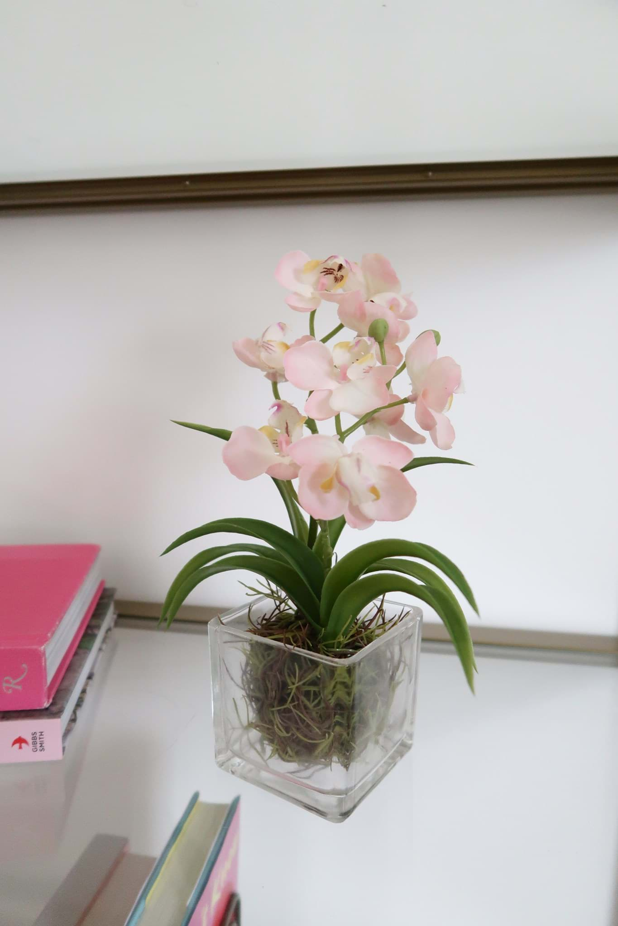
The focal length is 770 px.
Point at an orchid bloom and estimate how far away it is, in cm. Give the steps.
Position in the image: (353, 479)
Edge pixels: (290, 455), (415, 493)
Span in pixels = sqrt((415 - 290)^2 + (493 - 455)^2) = 131 px
Actual span: about 6.4 cm
Depth = focal length * actual span / span in pixels = 770 * 6.4 / 131 = 37.6 cm
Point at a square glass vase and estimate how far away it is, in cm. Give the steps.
Position in the image: (312, 710)
Edge pixels: (212, 701), (412, 720)
Span in pixels = sqrt((412 - 212)^2 + (720 - 701)^2) = 201 px
Actual span: about 11.8 cm
Depth = focal length * actual span / span in pixels = 770 * 11.8 / 201 = 45.2 cm
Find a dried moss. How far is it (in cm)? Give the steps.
Position in the image: (317, 688)
Edge pixels: (241, 684), (393, 692)
Span in pixels = sqrt((393 - 241)^2 + (692 - 684)^2) = 152 px
Actual span: about 8.7 cm
Depth = focal length * actual span / span in pixels = 770 * 8.7 / 152 = 44.1 cm
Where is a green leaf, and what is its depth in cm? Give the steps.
Position in the image: (270, 538)
Edge pixels: (182, 534), (321, 564)
Span in pixels = sqrt((321 - 182)^2 + (564 - 534)^2) = 142 px
Actual span: about 8.4 cm
Depth = focal length * actual span / span in pixels = 770 * 8.4 / 142 = 45.5 cm
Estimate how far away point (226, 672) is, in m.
0.480
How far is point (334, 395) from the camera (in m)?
0.390
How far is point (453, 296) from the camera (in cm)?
61.2
